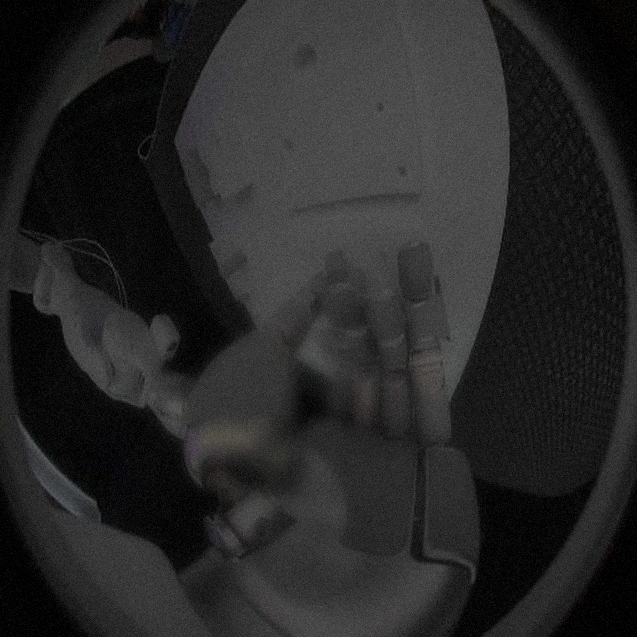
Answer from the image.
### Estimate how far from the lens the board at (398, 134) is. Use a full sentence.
In this image, the depth of the board at (398, 134) is roughly 7.3 centimetres.

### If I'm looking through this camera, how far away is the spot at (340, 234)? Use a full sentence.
In this image, the depth of the spot at (340, 234) is roughly 13.0 centimetres.

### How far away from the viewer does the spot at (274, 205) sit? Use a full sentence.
Seen from the camera, the spot at (274, 205) lies at a depth of 15.7 centimetres.

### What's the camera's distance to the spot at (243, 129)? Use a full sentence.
The distance between the lens and the spot at (243, 129) is 12.2 centimetres.

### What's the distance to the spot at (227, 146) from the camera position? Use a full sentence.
The spot at (227, 146) appears at a camera distance of 12.6 centimetres.

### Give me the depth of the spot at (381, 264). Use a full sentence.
Seen from the camera, the spot at (381, 264) lies at a depth of 12.4 centimetres.

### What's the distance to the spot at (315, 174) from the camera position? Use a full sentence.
From the viewpoint of this photo, the spot at (315, 174) is 11.4 centimetres away.

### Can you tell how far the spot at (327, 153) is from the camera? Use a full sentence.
From the lens, the spot at (327, 153) is about 10.0 centimetres away.

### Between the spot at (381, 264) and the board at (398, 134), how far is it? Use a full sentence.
The board at (398, 134) and the spot at (381, 264) sit about 7.0 centimetres from each other.

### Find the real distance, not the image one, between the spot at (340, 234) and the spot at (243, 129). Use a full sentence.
Measured in 3D, the distance from the spot at (340, 234) to the spot at (243, 129) is 12.1 centimetres.

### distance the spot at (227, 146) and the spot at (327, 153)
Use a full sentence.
The distance separating the spot at (227, 146) and the spot at (327, 153) is roughly 10.1 centimetres.

